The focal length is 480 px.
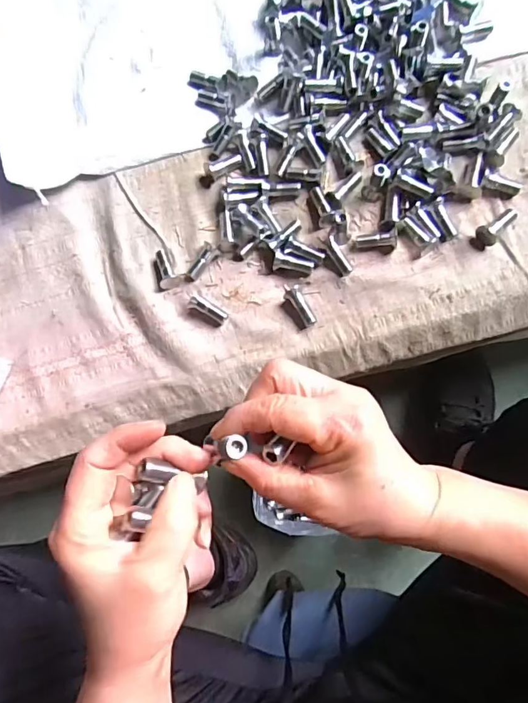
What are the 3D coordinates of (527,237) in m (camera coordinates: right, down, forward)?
(0.228, -0.099, 0.416)

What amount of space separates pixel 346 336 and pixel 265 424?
0.201 meters

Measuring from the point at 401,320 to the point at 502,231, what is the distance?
11.6cm

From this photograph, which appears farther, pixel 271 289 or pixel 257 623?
pixel 257 623

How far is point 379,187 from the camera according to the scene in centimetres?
42.8

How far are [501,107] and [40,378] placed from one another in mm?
485

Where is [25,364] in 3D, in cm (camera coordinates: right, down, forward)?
(-22.3, 1.2, 44.8)

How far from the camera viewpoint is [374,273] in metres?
0.422

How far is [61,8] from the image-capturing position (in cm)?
50.5

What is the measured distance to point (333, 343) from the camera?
1.370 feet

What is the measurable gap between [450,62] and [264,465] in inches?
16.02

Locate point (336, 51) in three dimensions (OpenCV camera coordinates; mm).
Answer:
(69, -283, 452)

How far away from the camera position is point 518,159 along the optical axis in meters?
0.429

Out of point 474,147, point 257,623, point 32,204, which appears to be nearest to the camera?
point 474,147

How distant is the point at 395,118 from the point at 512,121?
101 millimetres

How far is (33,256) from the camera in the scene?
0.464 m

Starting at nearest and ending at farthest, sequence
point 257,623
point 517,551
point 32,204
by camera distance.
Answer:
1. point 517,551
2. point 32,204
3. point 257,623

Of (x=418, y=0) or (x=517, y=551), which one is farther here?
(x=418, y=0)

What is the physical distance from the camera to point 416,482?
249mm

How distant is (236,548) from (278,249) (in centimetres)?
42.0

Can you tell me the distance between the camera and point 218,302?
1.429 feet

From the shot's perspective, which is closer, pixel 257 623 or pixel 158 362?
pixel 158 362

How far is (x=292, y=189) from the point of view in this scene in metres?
0.440
